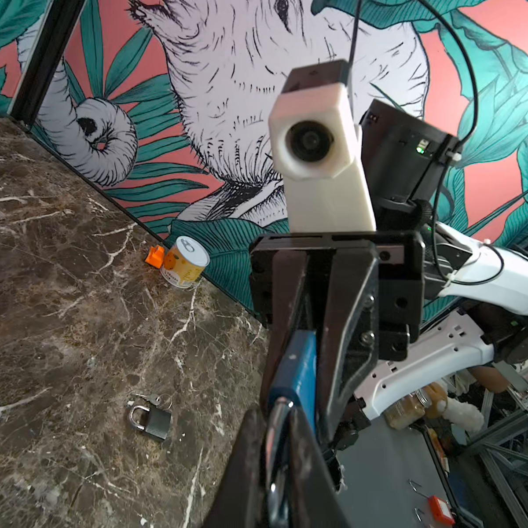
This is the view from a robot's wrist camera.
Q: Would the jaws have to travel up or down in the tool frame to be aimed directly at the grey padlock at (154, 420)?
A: In the gripper's own frame, the vertical direction toward the grey padlock at (154, 420) is down.
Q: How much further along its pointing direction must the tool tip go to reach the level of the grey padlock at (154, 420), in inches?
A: The gripper's remaining advance to be level with the grey padlock at (154, 420) is 7.1 in.
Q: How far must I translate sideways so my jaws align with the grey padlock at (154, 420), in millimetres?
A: Centering the tool tip on the grey padlock at (154, 420) calls for a sideways translation of 142 mm to the left.
